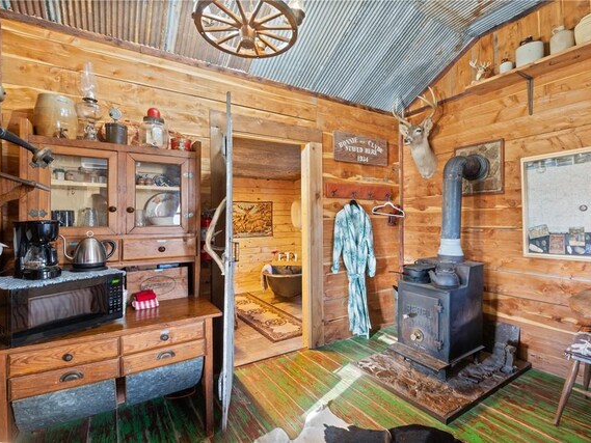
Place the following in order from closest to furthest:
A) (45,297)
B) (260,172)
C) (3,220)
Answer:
(45,297) → (3,220) → (260,172)

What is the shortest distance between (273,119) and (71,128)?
1.52 metres

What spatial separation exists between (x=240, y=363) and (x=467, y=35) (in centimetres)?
374

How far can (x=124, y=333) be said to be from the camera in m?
1.62

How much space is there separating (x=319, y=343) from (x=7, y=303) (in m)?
2.42

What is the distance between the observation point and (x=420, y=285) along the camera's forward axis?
2455 mm

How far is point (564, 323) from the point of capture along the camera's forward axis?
91.0 inches

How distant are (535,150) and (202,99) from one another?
281 cm

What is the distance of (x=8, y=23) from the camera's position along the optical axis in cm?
192

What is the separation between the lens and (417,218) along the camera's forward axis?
3443 millimetres

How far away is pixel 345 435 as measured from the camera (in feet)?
6.02

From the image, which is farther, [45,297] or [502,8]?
[502,8]

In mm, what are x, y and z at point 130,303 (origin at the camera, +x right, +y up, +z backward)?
(-1070, -533, -2013)

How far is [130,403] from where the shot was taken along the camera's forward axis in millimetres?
1695

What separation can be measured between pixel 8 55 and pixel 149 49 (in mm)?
800

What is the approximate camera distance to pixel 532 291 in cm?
249

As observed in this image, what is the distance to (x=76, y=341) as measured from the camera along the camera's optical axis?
4.99 feet

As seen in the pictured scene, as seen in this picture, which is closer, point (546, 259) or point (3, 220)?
point (3, 220)

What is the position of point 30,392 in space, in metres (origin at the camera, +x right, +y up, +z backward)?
(-1.22, -0.79, -1.45)

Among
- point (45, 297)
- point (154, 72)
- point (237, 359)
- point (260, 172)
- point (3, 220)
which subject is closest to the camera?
point (45, 297)

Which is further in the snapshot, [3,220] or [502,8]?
[502,8]

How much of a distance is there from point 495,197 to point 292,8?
7.99ft

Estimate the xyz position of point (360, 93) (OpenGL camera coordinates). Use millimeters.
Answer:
(702, 1360, -3172)
